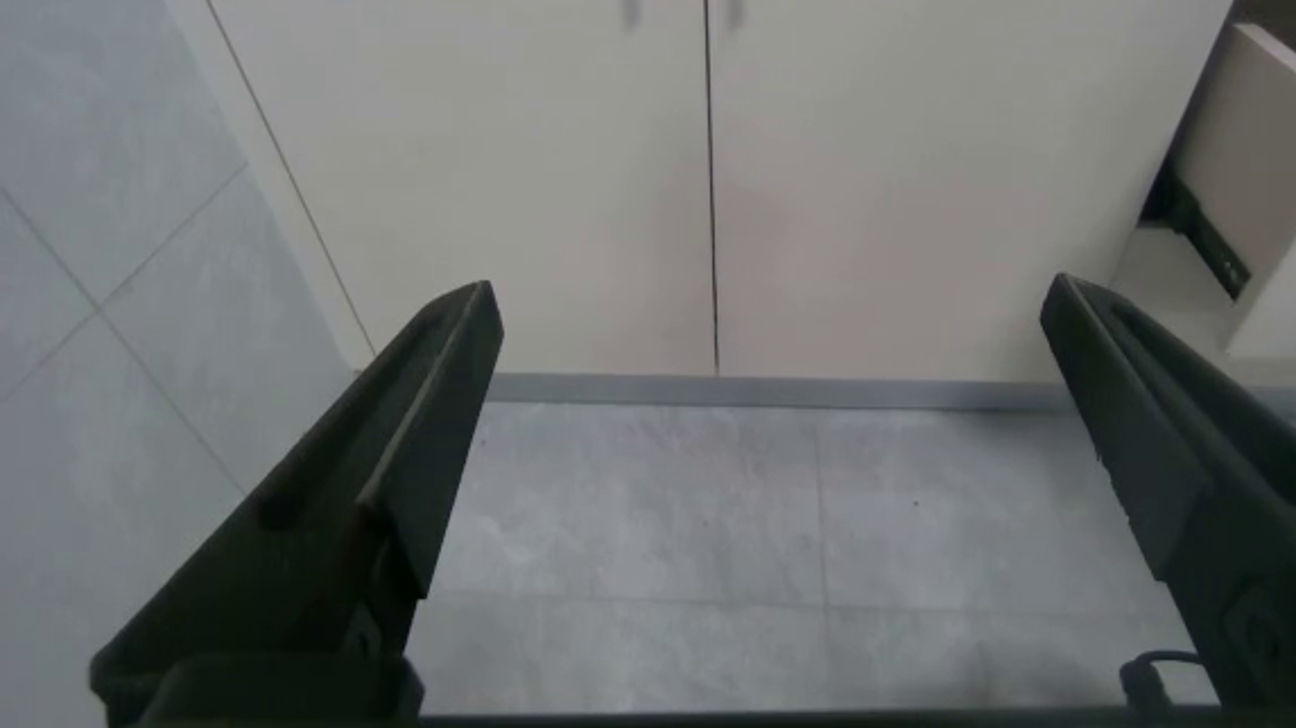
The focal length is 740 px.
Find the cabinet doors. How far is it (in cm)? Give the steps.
Pixel: (724, 123)
Endpoints: (713, 150), (1163, 150)
Span in the image = 1163 - 713 = 450 px
Real span ~ 41.2 cm
Distance from the camera = focal length * real span / span in the image = 740 * 41.2 / 450 = 67.8 cm
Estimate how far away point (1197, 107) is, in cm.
64.9
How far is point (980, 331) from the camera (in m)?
0.839
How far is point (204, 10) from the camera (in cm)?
59.6
